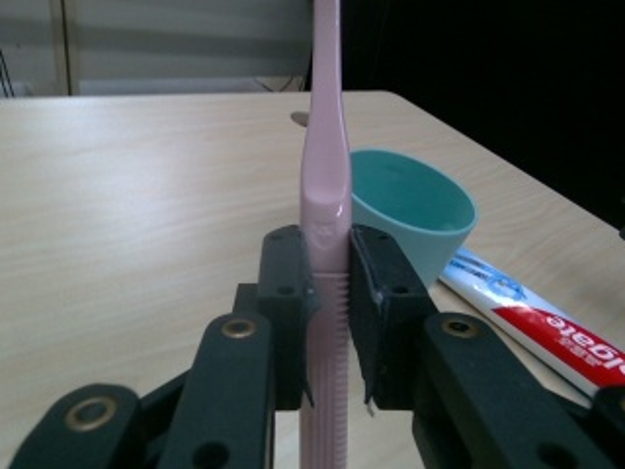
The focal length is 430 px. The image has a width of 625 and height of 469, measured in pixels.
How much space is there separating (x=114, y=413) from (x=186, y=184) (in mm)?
329

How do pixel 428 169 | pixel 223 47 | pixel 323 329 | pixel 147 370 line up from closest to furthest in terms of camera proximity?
pixel 323 329 → pixel 147 370 → pixel 428 169 → pixel 223 47

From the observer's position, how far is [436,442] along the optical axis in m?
0.070

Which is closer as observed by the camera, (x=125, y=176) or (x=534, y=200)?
(x=125, y=176)

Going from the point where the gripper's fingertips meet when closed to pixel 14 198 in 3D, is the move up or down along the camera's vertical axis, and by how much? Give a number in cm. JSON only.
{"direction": "up", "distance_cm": 3.4}

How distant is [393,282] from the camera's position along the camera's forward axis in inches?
3.17

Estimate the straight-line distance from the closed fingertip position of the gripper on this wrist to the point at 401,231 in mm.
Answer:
109

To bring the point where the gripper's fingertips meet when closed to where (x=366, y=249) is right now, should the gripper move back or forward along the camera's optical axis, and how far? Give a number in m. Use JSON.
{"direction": "back", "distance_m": 0.020}

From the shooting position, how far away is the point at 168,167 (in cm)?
37.8

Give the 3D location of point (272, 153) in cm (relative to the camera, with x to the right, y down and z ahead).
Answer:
(-4.3, -8.6, 45.1)

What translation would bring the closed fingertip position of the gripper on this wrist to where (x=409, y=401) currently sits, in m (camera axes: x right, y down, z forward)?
(0.016, 0.024, -0.033)

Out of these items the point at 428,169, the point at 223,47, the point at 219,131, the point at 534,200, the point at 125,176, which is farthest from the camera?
the point at 223,47

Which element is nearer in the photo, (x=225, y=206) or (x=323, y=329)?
(x=323, y=329)

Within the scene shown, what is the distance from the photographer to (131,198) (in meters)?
0.330

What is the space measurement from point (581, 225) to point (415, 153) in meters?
0.210

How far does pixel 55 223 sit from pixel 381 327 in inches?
11.25

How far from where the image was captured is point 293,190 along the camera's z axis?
405mm

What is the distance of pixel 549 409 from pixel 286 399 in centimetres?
4.2

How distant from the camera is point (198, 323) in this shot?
25.7 cm

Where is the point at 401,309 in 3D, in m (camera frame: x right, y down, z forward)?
(0.016, 0.013, 0.076)

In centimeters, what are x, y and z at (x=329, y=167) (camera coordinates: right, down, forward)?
(0.4, -1.6, 9.8)

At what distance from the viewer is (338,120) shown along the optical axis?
99 mm

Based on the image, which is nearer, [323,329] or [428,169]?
[323,329]

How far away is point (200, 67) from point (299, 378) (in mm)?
1681

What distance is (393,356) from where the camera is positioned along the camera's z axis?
78 millimetres

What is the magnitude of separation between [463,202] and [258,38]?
1.607m

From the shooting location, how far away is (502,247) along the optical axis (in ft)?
1.409
